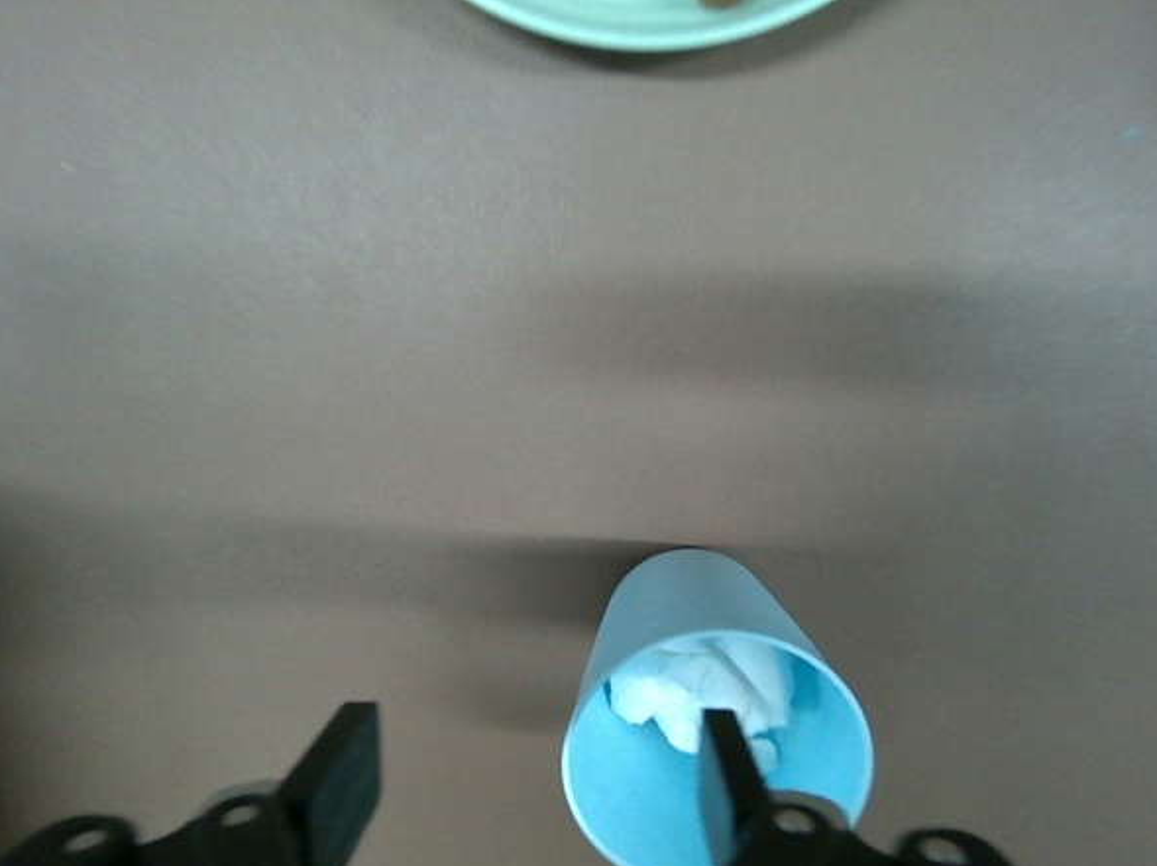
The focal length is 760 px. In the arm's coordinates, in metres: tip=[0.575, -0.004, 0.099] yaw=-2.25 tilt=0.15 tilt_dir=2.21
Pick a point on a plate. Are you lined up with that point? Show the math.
Plate: pixel (600, 28)
Spot straight below the gripper: (566, 587)
Error right in the image ~ 0.015 m
Error up in the image ~ 0.169 m
Image right, in the arm's axes = (cos(yaw), sin(yaw)) = (cos(-2.25), sin(-2.25)) = (-0.628, -0.778)
Image up, in the arm's axes = (-sin(yaw), cos(yaw)) = (0.778, -0.628)
Move = error right * image right + error up * image up = 0.015 * (-0.628, -0.778) + 0.169 * (0.778, -0.628) = (0.122, -0.118) m
New position = tip + move = (0.575, -0.004) + (0.122, -0.118) = (0.697, -0.122) m
Distance to move = sqrt(0.122**2 + (-0.118)**2) = 0.170 m
Lined up (within 0.02 m)? 0.170 >= 0.02, so no
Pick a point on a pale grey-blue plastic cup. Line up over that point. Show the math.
Pale grey-blue plastic cup: pixel (629, 784)
Spot straight below the gripper: (566, 587)
Error right in the image ~ 0.020 m
Error up in the image ~ -0.034 m
Image right, in the arm's axes = (cos(yaw), sin(yaw)) = (cos(-2.25), sin(-2.25)) = (-0.628, -0.778)
Image up, in the arm's axes = (-sin(yaw), cos(yaw)) = (0.778, -0.628)
Move = error right * image right + error up * image up = 0.020 * (-0.628, -0.778) + (-0.034) * (0.778, -0.628) = (-0.039, 0.006) m
New position = tip + move = (0.575, -0.004) + (-0.039, 0.006) = (0.536, 0.002) m
Distance to move = sqrt((-0.039)**2 + 0.006**2) = 0.039 m
Already lined up (within 0.02 m)? 0.039 >= 0.02, so no
